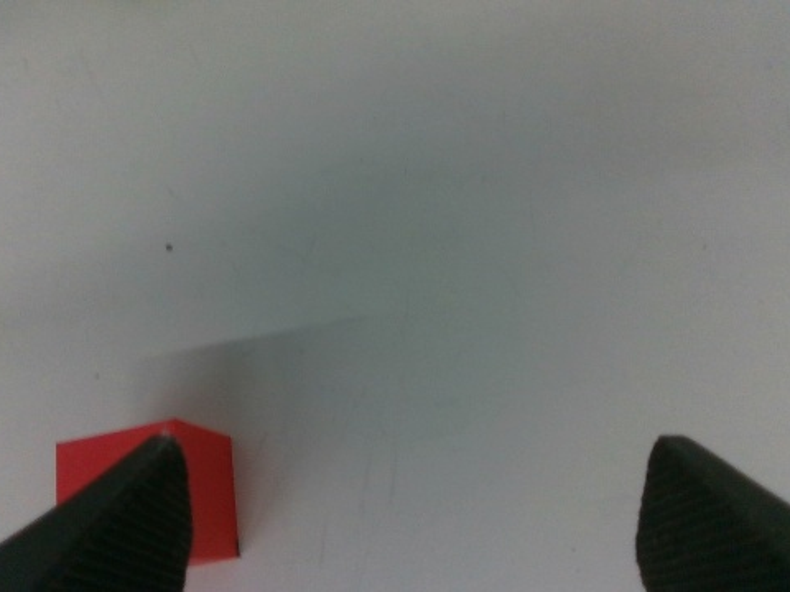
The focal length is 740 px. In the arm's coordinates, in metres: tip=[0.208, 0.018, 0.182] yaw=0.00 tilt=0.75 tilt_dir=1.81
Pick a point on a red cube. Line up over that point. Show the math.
Red cube: at (211, 500)
Where the gripper would land: (491, 555)
Gap right in the image ≈ -0.104 m
Gap up in the image ≈ 0.019 m
Image right, in the arm's axes = (cos(yaw), sin(yaw)) = (cos(0.00), sin(0.00)) = (1.000, 0.000)
Image up, in the arm's axes = (-sin(yaw), cos(yaw)) = (0.000, 1.000)
Move = gap right · image right + gap up · image up = -0.104 · (1.000, 0.000) + 0.019 · (0.000, 1.000) = (-0.104, 0.019) m
New position = tip + move = (0.208, 0.018) + (-0.104, 0.019) = (0.104, 0.037) m
Distance to move = √((-0.104)² + 0.019²) = 0.106 m
Lined up already (within 0.02 m)? 0.106 ≥ 0.02, so no
